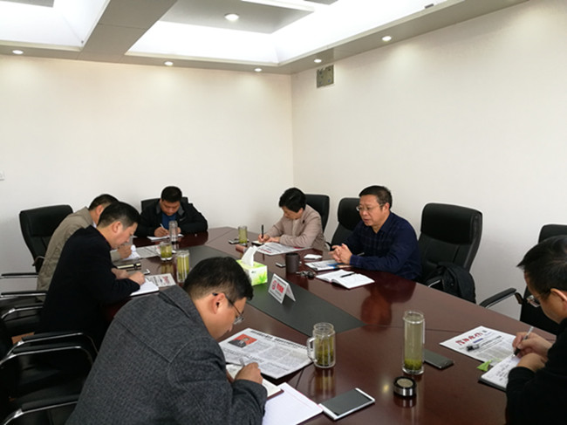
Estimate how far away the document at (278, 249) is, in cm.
338.8
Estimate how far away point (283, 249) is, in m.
3.383
